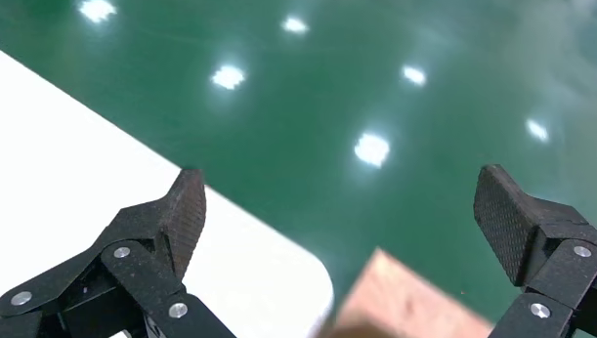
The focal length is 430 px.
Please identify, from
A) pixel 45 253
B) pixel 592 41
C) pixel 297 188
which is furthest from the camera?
pixel 592 41

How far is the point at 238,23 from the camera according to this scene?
82.7cm

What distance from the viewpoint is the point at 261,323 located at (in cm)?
49.6

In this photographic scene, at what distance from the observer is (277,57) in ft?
2.604

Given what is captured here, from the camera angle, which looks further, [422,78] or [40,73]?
[422,78]

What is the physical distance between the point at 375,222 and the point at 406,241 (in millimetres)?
52

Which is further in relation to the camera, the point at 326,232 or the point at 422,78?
the point at 422,78

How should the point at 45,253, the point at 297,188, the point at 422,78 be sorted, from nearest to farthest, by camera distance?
the point at 45,253 < the point at 297,188 < the point at 422,78

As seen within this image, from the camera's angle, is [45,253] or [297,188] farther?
[297,188]

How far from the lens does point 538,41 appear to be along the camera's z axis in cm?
100.0

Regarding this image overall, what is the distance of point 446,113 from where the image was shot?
0.787 meters

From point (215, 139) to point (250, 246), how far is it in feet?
0.626

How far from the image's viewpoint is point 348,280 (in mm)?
557

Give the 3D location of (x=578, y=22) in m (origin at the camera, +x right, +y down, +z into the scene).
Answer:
(0.752, -0.392, 1.093)

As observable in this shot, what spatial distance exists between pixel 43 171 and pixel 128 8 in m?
0.381

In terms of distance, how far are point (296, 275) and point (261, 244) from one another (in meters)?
0.061

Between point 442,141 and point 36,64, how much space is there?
26.59 inches

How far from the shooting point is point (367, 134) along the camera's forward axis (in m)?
0.720

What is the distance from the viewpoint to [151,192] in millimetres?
576

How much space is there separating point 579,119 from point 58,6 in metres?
1.030

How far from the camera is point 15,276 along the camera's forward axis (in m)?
0.480

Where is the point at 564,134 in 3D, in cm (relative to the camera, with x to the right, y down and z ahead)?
(52.4, -6.8, 81.3)

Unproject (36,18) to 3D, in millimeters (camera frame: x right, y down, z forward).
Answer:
(-447, -258, 734)
